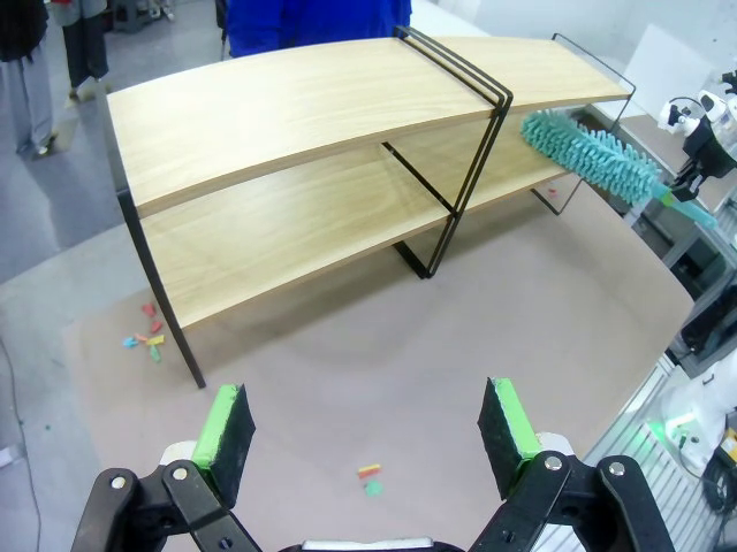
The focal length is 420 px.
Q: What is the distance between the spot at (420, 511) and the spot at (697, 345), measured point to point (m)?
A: 1.917 meters.
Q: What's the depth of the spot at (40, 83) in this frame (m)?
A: 1.487 meters.
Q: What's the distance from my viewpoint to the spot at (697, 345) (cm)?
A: 160.2 centimeters.
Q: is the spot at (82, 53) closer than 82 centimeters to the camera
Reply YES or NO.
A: NO.
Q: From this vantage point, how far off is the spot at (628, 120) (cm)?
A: 157.8 centimeters.
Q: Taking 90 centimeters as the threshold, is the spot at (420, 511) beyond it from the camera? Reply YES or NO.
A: NO.
